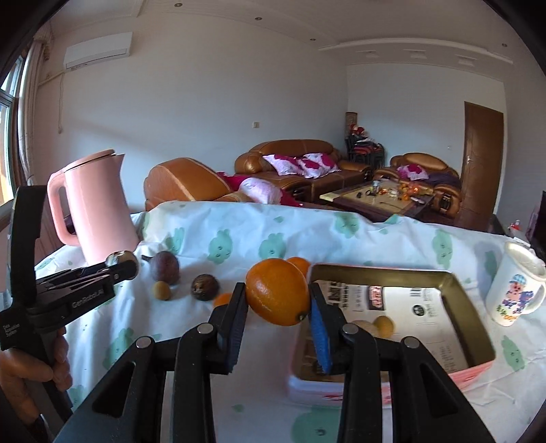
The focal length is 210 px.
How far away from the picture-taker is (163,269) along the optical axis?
0.26m

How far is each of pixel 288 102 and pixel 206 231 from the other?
3265 mm

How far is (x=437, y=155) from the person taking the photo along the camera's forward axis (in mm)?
2876

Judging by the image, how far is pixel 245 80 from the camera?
2.27 m

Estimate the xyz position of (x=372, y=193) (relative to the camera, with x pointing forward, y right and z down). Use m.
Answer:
(1.745, 0.880, -0.374)

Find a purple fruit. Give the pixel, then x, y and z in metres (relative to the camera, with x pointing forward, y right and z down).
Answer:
(165,266), at (0.257, -0.150, 0.044)

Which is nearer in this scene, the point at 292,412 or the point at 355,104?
the point at 292,412

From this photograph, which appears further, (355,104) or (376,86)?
(355,104)

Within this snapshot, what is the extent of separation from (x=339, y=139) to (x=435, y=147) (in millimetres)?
2038

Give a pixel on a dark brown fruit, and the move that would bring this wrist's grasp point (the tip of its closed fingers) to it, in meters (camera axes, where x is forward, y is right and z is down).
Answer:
(204, 286), offset (0.120, -0.090, 0.029)

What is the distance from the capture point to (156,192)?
1465 millimetres

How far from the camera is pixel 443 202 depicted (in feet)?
7.64

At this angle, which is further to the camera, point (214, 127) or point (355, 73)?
point (355, 73)

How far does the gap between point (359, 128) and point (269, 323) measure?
4417 millimetres

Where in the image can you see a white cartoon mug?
(517, 289)

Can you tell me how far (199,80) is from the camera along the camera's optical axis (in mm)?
1900

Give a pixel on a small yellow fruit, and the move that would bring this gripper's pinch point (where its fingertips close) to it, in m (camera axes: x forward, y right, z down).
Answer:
(160,291), offset (0.110, -0.151, 0.038)

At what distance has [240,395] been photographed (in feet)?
0.46

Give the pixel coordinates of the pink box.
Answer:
[456,285]

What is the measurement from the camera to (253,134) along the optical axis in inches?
105.28

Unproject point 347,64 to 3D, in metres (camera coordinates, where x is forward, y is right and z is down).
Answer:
(3.315, 1.598, -3.796)

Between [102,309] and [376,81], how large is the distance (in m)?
5.00
